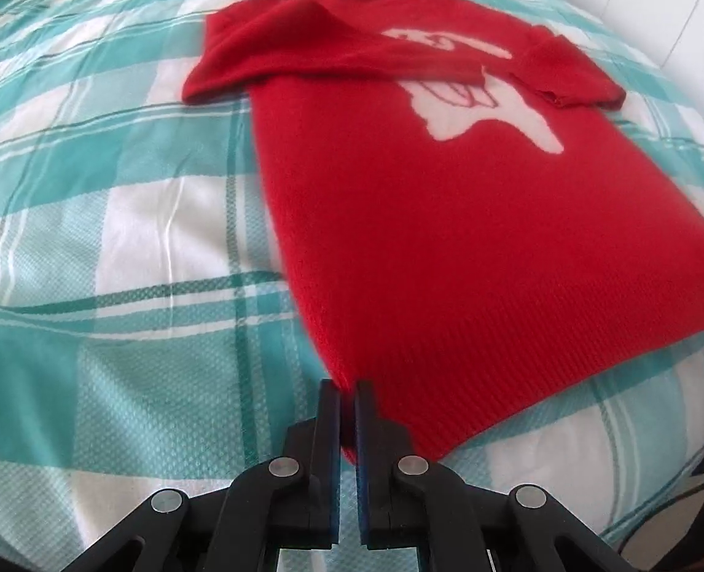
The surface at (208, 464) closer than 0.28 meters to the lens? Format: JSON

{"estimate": true}

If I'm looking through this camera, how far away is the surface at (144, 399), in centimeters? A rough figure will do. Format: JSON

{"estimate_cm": 14}

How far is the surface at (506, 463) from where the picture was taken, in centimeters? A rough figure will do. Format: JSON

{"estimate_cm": 14}

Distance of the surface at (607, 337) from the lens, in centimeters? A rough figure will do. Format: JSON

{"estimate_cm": 18}

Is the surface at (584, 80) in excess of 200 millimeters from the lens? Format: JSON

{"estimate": true}

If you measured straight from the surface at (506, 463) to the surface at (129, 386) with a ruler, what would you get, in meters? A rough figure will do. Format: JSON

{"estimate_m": 0.16}

